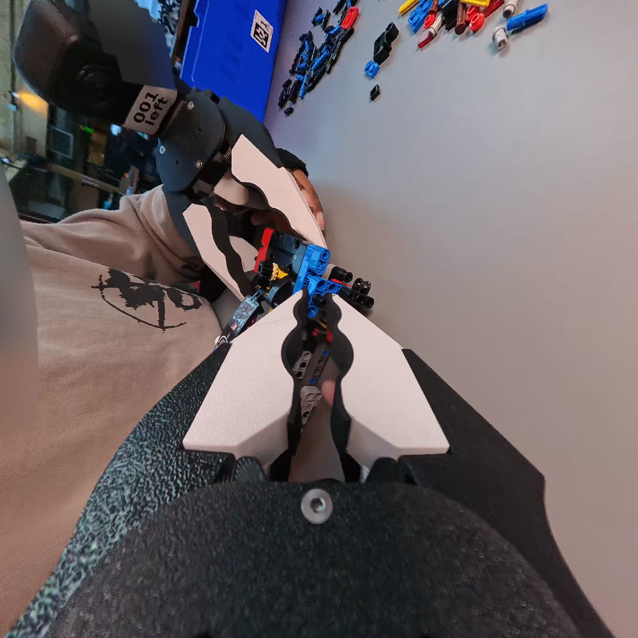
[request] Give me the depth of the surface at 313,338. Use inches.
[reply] roughly 6.9 in
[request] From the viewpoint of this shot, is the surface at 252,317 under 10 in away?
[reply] yes
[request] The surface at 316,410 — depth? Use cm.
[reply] roughly 20.4 cm
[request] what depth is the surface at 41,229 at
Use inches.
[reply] roughly 13.3 in
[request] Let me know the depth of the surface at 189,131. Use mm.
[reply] roughly 198 mm
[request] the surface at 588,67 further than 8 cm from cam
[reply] yes
